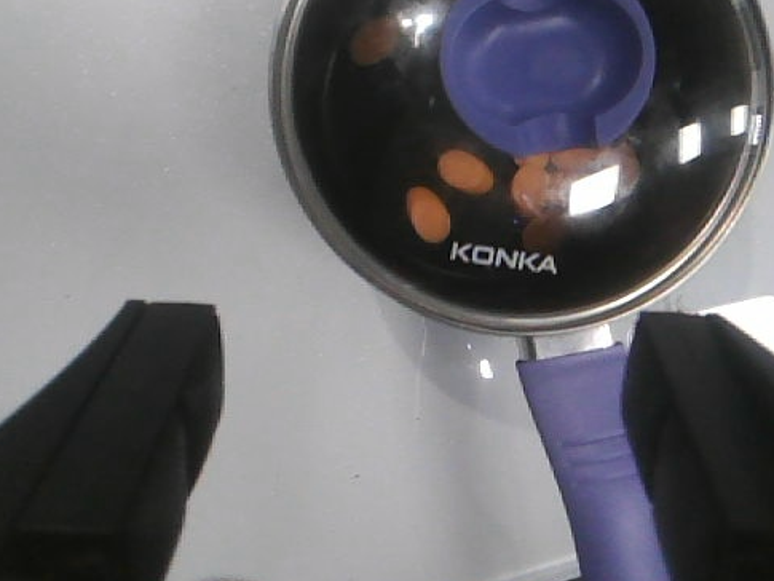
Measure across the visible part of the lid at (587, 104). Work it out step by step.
True size ≈ 17.0 cm
Endpoints: (280, 27), (763, 148)
Size in the image = √((763 − 280)² + (148 − 27)²) = 498 px
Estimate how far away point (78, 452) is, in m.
0.08
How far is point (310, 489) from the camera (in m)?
0.35
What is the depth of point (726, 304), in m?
0.36
